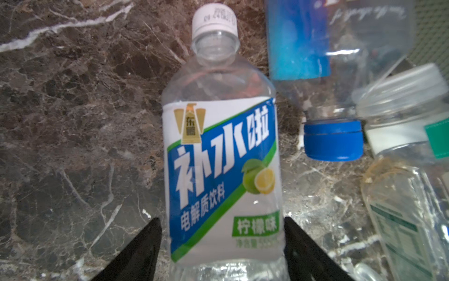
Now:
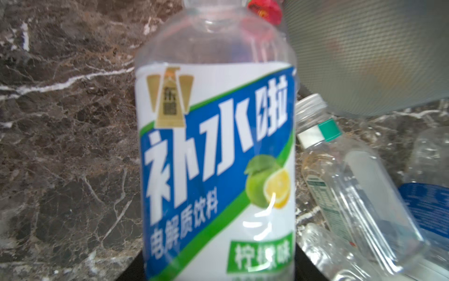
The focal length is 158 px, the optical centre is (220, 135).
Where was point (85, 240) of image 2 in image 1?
[71, 246]
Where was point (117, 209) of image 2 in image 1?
[105, 214]
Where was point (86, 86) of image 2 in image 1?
[53, 43]
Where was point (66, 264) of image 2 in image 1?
[52, 269]
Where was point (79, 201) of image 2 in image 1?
[60, 201]
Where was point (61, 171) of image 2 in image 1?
[34, 162]
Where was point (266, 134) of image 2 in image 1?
moved
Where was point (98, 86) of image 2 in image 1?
[69, 44]
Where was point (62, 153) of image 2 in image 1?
[34, 138]
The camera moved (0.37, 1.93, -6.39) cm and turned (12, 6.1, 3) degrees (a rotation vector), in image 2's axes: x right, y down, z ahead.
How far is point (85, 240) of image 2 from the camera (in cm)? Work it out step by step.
Match in image 1: (71, 246)
Lens distortion: small, but non-square pixels can throw off triangulation
Estimated depth ≈ 16.5 cm
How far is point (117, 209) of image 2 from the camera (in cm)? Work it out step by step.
Match in image 1: (105, 214)
Lens distortion: small, but non-square pixels can throw off triangulation
Estimated depth ≈ 17.3 cm
